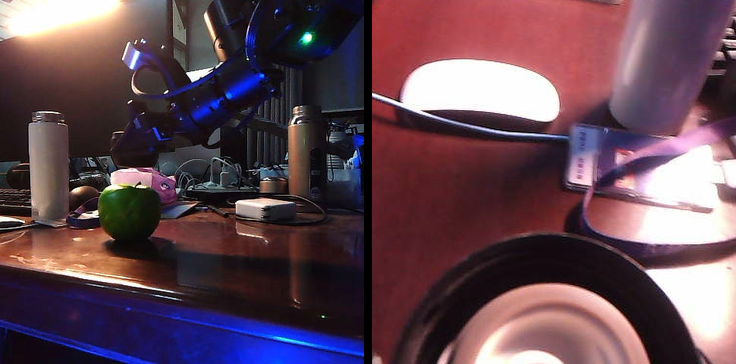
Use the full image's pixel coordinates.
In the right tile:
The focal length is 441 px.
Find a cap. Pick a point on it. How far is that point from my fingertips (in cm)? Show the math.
Where the fingertips would meet: at (534, 359), depth ≈ 9.6 cm
Cap: at (542, 346), depth ≈ 9.4 cm
Forward = object depth - fingertip depth = 9.4 - 9.6 = -0.2 cm
Right of the fingertips ≈ 0.2 cm
Down from the fingertips ≈ -0.3 cm
Straight-line distance = √(forward² + right² + down²) = √((-0.2)² + 0.2² + (-0.3)²) = 0.4 cm
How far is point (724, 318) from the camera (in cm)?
24.9
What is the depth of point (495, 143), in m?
0.314
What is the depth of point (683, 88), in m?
0.311
